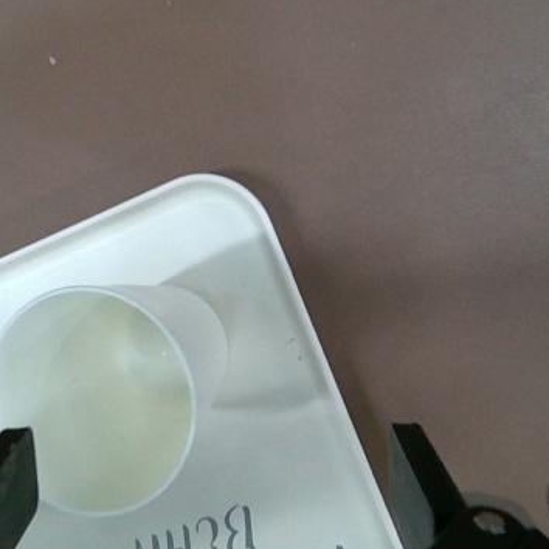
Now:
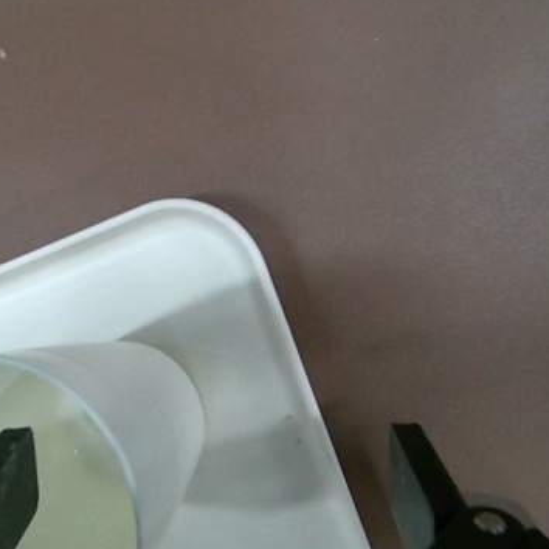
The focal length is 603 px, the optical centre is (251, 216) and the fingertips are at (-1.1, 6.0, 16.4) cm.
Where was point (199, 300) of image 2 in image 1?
[220, 252]
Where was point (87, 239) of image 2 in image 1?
[130, 208]
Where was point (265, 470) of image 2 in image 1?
[275, 379]
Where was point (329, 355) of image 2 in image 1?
[323, 292]
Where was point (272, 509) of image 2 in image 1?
[281, 410]
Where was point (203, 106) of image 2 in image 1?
[218, 100]
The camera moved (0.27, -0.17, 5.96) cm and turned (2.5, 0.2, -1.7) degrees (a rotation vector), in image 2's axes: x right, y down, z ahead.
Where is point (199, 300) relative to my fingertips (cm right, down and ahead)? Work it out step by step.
In image 1: (220, 252)
Lens distortion: small
With the camera's turn undone = (220, 252) rotated by (-2.5, -0.2, 1.7) degrees = (216, 278)
Parallax in y = 278 - 300 = -22 px
Pixels from centre = 278 - 216 = 62 px
Depth = (focal length * move down - pixels from centre * move ahead) / parallax = (603 * (-0.17) - 62 * 5.96) / (-22) = (-102.51 - 369.52) / (-22) = -472.03 / (-22) = 21.5 cm
Right of the camera = (x - centre x) * depth / focal length = (199 - 251) * 21.5 / 603 = -1.9 cm
Down from the camera = (y - centre y) * depth / focal length = (300 - 216) * 21.5 / 603 = 3.0 cm
From the fingertips = (right, down, depth) - fingertips = (-1.9, 3.0, 21.5) - (-1.1, 6.0, 16.4) = (-0.8, -3.0, 5.1) cm
Between the fingers? no
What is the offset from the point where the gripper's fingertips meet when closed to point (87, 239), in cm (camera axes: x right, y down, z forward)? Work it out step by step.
In image 1: (130, 208)
Lens distortion: small
With the camera's turn undone = (130, 208) rotated by (-2.5, -0.2, 1.7) degrees = (128, 231)
Parallax in x = 128 - 87 = 41 px
Pixels from centre = 128 - 251 = -123 px
Depth = (focal length * move right - pixels from centre * move ahead) / parallax = (603 * 0.27 - (-123) * 5.96) / 41 = (162.81 - (-733.08)) / 41 = 895.89 / 41 = 21.9 cm
Right of the camera = (x - centre x) * depth / focal length = (87 - 251) * 21.9 / 603 = -6.0 cm
Down from the camera = (y - centre y) * depth / focal length = (239 - 216) * 21.9 / 603 = 0.8 cm
From the fingertips = (right, down, depth) - fingertips = (-6.0, 0.8, 21.9) - (-1.1, 6.0, 16.4) = (-4.9, -5.2, 5.5) cm
Between the fingers? no
